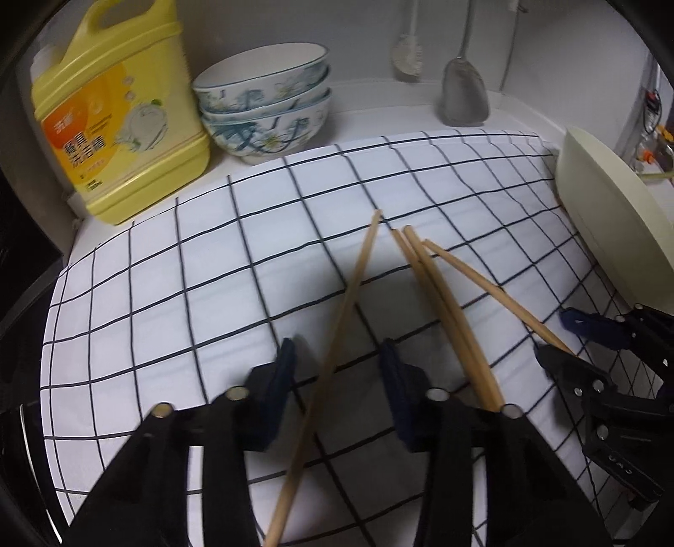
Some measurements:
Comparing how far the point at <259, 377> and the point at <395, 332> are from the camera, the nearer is the point at <259, 377>.
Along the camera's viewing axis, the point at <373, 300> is 0.14 meters out.
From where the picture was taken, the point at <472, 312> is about 0.14 meters away.
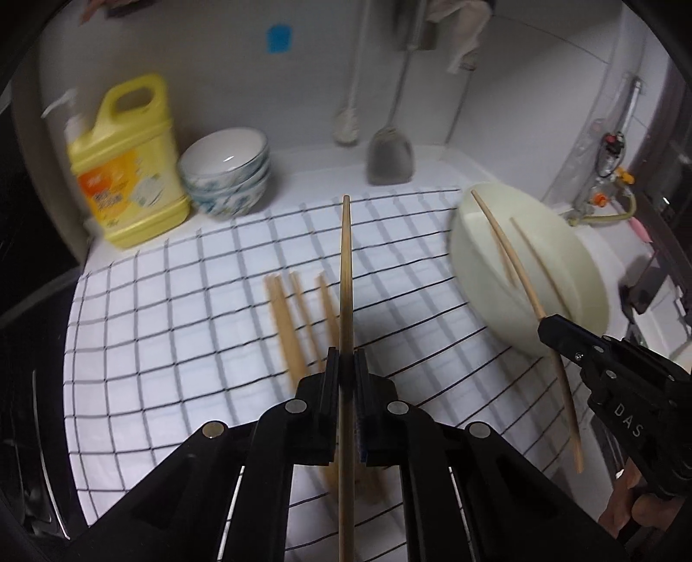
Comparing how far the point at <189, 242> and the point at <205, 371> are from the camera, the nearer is the point at <205, 371>.
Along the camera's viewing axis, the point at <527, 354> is 0.27 meters out.
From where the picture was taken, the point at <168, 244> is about 0.28 meters away.
